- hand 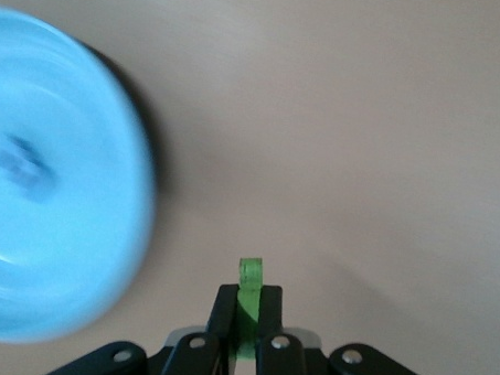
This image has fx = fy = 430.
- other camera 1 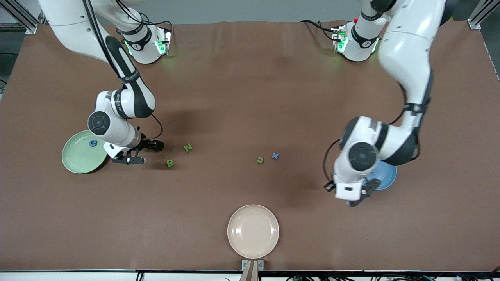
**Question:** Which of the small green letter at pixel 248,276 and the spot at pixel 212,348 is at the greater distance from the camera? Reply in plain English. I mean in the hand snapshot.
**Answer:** Probably the small green letter at pixel 248,276.

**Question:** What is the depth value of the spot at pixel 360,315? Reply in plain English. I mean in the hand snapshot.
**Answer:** It's roughly 25.7 cm from the lens.

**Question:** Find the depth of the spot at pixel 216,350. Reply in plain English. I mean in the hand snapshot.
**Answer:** Close to 11.8 cm.

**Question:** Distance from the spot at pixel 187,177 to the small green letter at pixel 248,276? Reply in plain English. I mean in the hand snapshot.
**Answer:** That's roughly 11.9 cm.

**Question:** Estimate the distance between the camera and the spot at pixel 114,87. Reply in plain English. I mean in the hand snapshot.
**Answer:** 23.9 cm or so.

